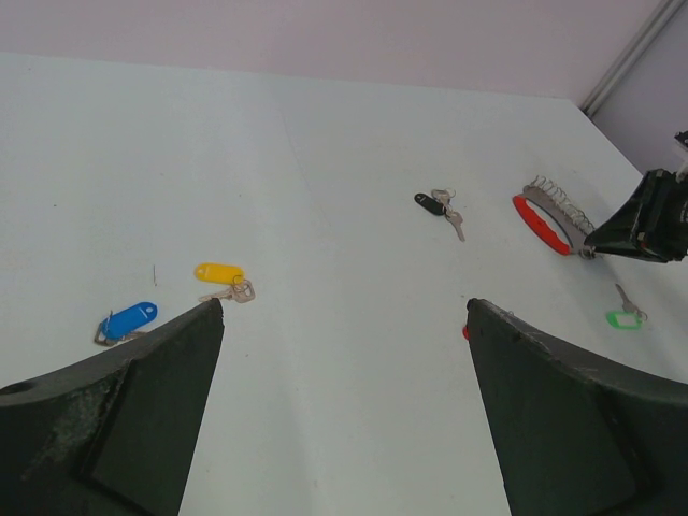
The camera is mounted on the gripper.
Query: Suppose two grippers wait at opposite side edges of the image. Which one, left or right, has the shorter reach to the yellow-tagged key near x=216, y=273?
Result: Left
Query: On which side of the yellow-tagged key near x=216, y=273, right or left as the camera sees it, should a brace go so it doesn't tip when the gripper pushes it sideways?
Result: Left
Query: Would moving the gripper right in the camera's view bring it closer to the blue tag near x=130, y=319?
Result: No
